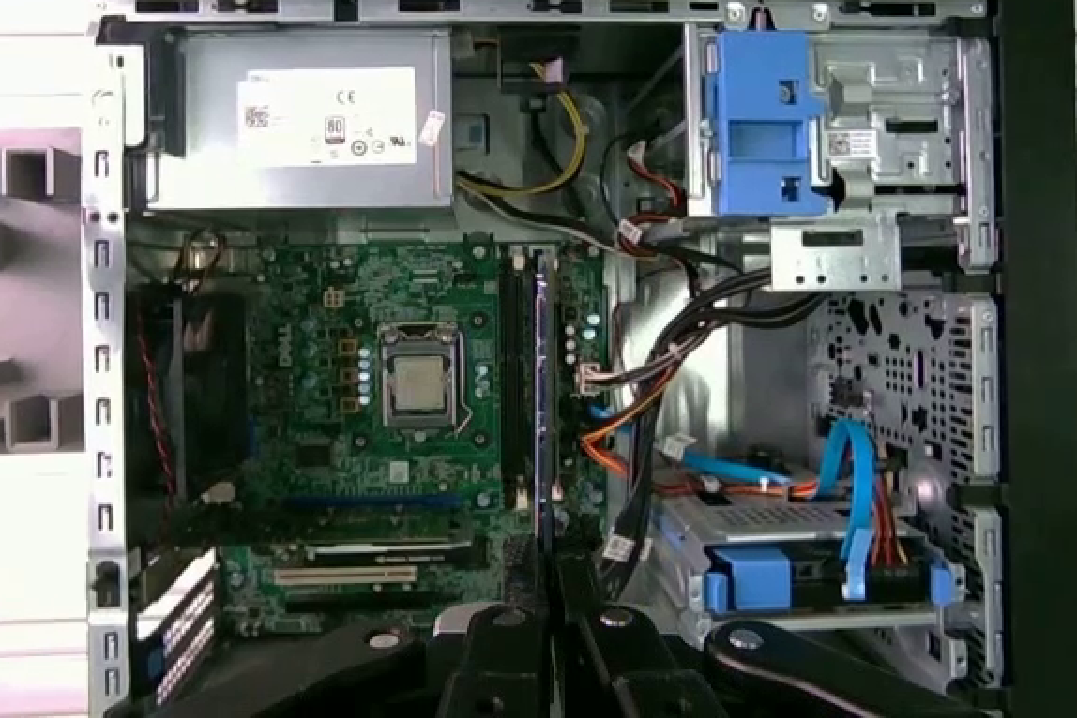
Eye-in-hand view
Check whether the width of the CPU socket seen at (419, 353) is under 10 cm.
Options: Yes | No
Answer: Yes
